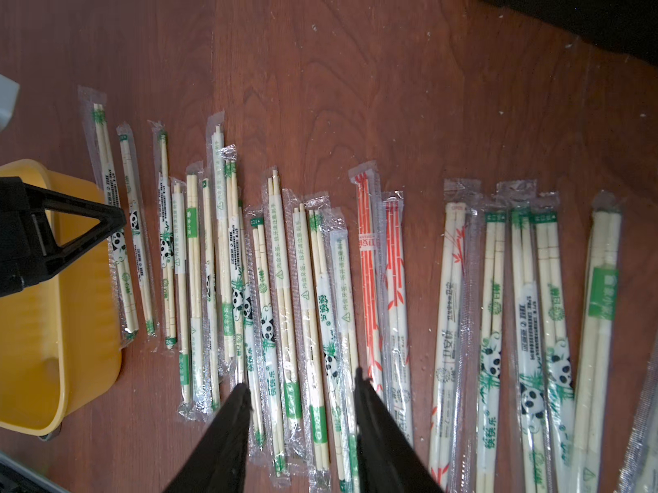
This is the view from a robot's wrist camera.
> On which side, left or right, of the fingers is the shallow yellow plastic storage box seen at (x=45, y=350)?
Left
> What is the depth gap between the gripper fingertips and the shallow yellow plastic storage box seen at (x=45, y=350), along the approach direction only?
About 0.188 m
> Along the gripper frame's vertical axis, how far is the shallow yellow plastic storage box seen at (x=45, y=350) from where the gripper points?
Down 0.177 m
